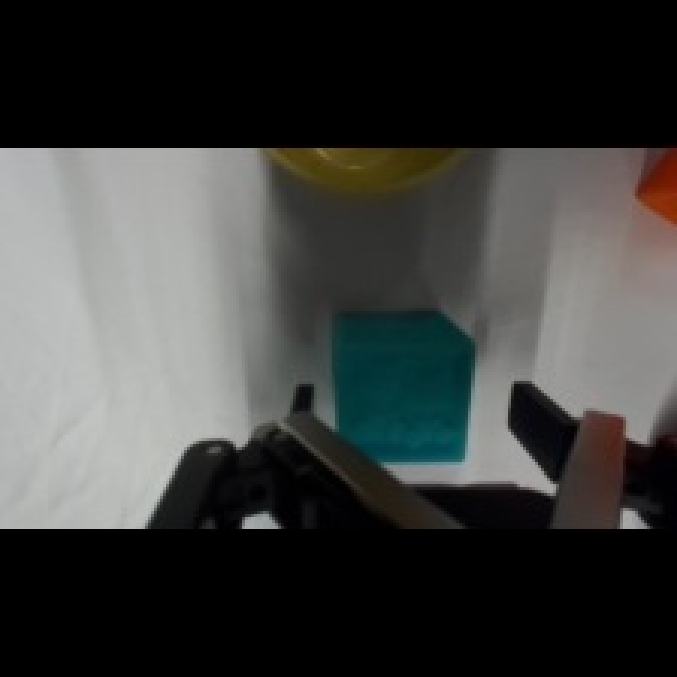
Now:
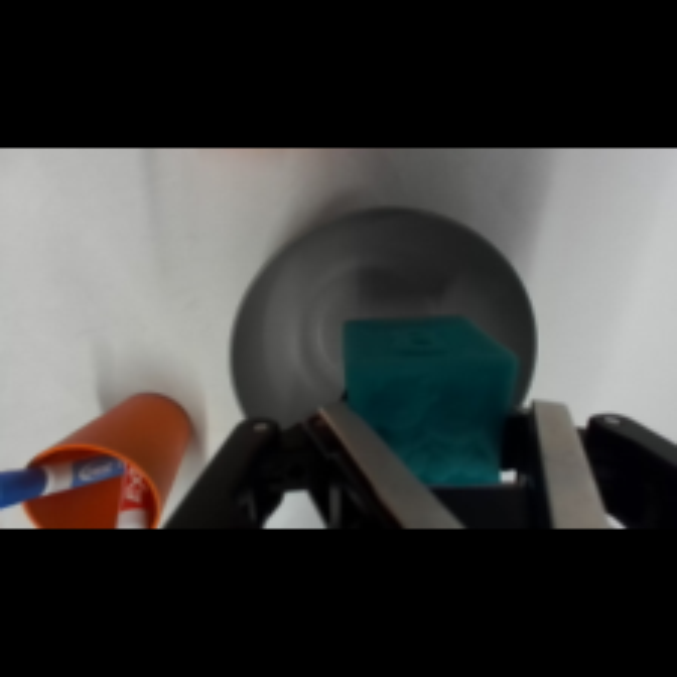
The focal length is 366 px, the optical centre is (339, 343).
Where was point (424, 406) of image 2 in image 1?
moved
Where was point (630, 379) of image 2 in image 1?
out of view
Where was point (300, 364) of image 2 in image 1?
out of view
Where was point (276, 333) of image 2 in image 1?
out of view
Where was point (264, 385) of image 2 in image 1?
out of view
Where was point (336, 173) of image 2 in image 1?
out of view
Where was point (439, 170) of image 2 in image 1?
out of view
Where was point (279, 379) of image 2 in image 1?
out of view
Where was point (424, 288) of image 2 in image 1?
out of view
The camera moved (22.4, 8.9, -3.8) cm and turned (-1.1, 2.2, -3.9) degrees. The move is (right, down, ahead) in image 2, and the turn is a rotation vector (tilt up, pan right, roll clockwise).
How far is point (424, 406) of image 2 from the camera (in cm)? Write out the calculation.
Match in image 1: it moved, so can't triangulate
Depth by eye ≈ 11.6 cm
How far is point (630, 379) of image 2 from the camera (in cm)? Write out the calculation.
Match in image 1: out of view, so can't triangulate
Depth by eye ≈ 27.8 cm
